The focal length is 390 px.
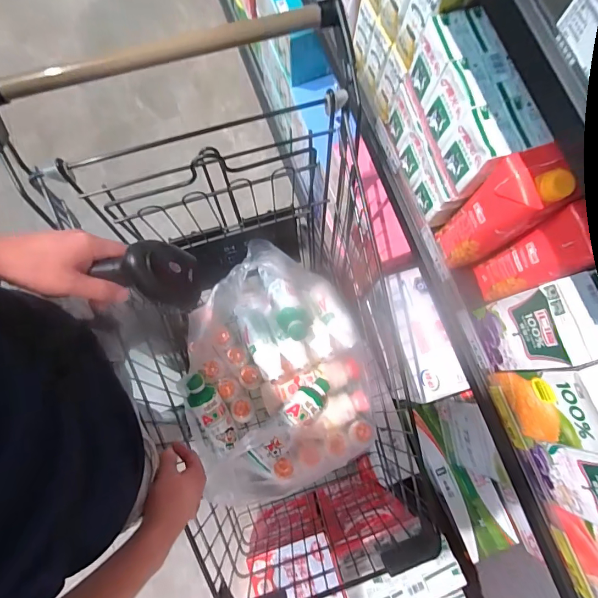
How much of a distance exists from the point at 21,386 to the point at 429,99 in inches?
21.45

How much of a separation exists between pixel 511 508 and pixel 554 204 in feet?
2.453

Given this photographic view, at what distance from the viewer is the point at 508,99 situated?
0.438 meters

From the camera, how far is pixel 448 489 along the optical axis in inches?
34.61

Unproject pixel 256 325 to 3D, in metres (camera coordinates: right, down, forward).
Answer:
(-0.080, 0.051, 0.738)

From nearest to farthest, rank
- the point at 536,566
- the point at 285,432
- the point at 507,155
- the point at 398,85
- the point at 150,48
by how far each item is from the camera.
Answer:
the point at 507,155, the point at 150,48, the point at 398,85, the point at 285,432, the point at 536,566

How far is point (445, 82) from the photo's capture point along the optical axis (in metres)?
0.466

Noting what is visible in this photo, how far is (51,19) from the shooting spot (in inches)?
67.53

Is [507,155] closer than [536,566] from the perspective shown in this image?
Yes

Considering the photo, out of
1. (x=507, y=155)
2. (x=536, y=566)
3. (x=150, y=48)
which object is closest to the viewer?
(x=507, y=155)

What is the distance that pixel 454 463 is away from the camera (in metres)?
0.867

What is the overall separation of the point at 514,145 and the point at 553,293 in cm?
16.6

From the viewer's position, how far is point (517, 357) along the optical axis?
0.492 metres

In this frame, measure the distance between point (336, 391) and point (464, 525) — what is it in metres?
0.454

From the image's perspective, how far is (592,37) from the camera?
0.871ft

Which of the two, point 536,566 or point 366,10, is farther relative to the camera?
point 536,566

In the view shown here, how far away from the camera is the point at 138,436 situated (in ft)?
1.416

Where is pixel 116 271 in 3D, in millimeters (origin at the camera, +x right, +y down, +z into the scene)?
(-185, -27, 393)

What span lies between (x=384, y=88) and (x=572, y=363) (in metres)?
0.479

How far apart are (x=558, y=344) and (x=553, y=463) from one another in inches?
6.99

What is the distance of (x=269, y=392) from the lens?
2.483 feet

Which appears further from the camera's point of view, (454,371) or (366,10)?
(454,371)

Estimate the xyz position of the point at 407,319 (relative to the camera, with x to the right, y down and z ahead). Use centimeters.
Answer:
(22.5, 4.2, 80.2)
